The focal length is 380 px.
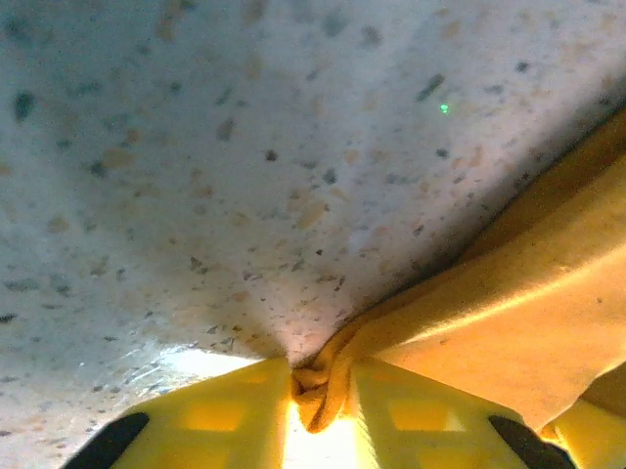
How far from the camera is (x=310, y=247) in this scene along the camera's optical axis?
0.208ft

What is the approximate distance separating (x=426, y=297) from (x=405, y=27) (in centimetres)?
5.2

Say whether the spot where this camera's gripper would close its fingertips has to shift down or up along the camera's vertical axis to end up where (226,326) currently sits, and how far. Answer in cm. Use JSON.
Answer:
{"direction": "up", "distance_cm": 1.7}

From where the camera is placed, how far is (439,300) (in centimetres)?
7.6

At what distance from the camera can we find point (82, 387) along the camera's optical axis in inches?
2.65

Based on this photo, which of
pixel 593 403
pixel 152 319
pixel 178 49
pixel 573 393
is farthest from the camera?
pixel 593 403

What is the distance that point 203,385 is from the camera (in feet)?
0.238

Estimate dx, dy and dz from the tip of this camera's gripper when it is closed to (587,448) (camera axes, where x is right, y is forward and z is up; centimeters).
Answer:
(12.7, 8.3, -6.6)

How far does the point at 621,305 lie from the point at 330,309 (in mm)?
86

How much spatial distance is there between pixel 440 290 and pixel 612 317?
0.070 m

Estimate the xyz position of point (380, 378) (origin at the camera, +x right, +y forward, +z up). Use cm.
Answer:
(1.3, 7.6, -2.9)

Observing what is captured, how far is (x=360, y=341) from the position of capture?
8.2 cm

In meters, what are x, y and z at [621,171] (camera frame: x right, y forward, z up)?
(0.054, 0.066, 0.011)

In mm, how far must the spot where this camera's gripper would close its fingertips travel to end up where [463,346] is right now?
38

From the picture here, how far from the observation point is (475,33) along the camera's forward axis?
46 mm

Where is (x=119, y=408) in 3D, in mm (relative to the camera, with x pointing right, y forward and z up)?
(-39, 77, -36)

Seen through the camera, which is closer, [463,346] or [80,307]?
[80,307]

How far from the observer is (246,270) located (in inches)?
2.42

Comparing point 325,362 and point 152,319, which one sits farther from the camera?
point 325,362

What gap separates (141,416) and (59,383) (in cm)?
1.6

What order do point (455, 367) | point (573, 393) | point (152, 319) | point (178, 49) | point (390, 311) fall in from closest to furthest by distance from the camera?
1. point (178, 49)
2. point (152, 319)
3. point (390, 311)
4. point (455, 367)
5. point (573, 393)

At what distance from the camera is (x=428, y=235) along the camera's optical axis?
0.242ft

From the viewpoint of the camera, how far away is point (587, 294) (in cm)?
9.6

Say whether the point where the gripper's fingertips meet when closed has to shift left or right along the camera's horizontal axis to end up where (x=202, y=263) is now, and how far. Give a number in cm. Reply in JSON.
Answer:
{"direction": "left", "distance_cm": 1.8}

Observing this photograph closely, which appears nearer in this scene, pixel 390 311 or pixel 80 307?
pixel 80 307
